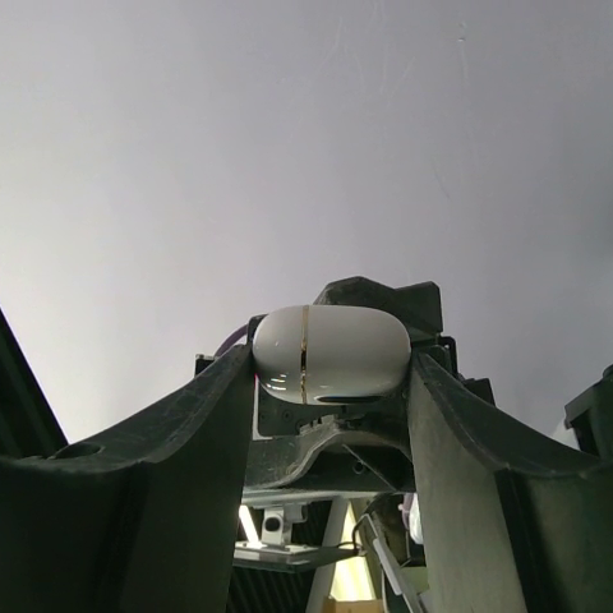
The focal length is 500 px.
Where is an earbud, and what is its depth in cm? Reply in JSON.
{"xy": [319, 354], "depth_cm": 13.5}
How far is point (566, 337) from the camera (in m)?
0.67
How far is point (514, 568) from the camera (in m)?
0.06
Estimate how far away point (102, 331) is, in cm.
75.9
